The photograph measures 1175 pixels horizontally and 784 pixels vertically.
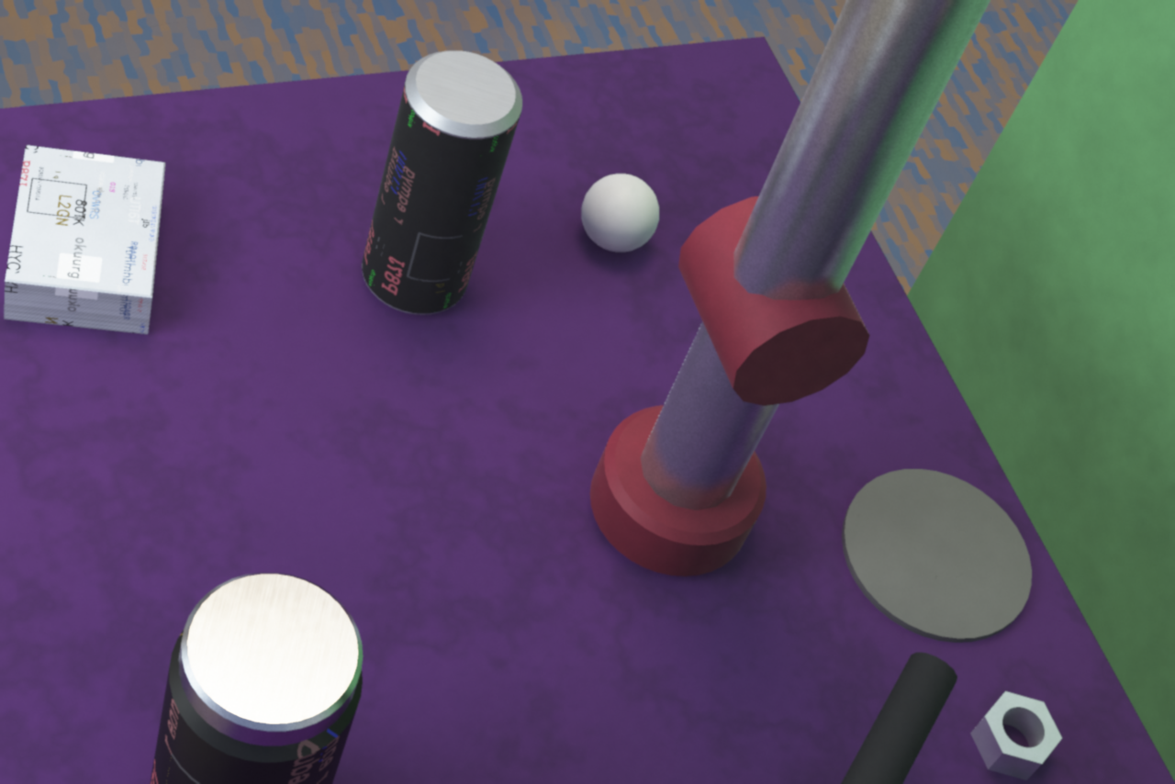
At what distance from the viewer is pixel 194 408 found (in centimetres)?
92.5

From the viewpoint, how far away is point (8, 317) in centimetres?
92.7

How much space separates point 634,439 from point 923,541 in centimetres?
15.6

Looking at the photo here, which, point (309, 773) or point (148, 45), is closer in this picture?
point (309, 773)

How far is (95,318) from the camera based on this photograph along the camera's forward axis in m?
0.931

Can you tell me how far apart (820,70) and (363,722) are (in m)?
0.334

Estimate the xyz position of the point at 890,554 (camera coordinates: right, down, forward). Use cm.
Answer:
(14.5, 7.8, 96.7)

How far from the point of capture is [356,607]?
88.4cm

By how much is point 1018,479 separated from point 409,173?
64.9cm

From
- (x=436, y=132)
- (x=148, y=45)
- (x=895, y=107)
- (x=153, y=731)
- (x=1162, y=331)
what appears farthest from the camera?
(x=148, y=45)

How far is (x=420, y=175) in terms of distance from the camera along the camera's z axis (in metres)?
0.910

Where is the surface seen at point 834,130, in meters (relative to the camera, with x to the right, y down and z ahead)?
(0.089, -0.094, 0.728)

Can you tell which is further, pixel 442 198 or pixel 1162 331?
pixel 1162 331

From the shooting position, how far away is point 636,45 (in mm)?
2151

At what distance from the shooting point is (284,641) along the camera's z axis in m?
0.703

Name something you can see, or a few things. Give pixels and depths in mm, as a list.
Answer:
- jar [260,686]: 690 mm
- ball [620,213]: 1015 mm

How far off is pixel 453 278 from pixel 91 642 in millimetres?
247

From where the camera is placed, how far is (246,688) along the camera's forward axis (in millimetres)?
689
